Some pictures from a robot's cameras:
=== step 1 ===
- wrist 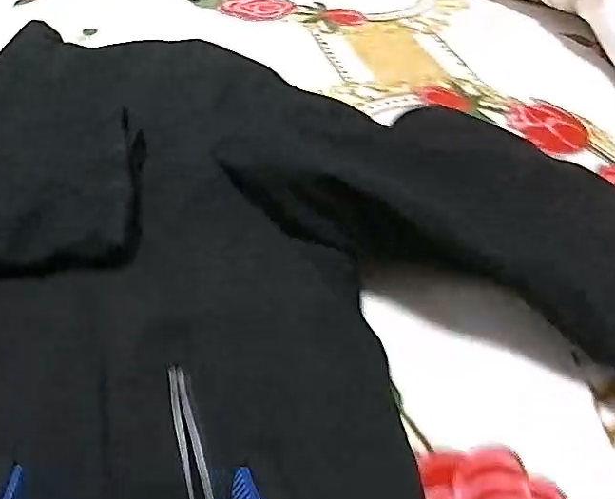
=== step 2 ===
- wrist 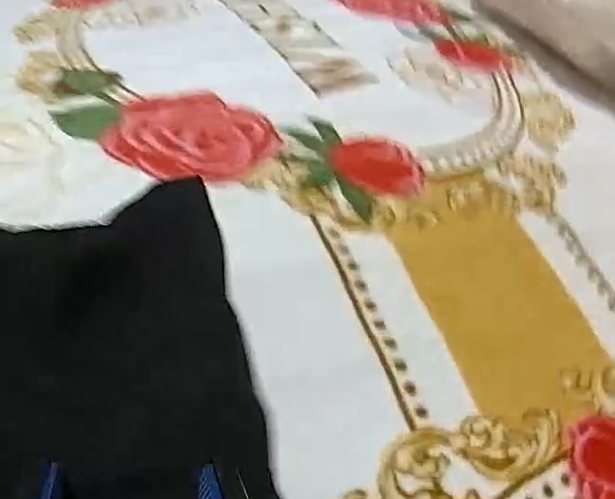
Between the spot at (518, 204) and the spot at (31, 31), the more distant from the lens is the spot at (31, 31).
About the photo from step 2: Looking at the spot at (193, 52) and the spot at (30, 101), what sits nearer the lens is the spot at (30, 101).
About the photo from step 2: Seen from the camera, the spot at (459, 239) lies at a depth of 10.8 inches.
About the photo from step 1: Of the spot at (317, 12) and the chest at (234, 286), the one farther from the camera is the spot at (317, 12).
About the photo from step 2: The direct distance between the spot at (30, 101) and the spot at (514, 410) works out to 12.3 inches.
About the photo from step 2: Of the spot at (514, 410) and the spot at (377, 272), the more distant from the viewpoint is the spot at (377, 272).
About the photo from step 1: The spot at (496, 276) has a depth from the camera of 11.2 inches.
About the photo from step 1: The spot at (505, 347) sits 12.1 inches from the camera.
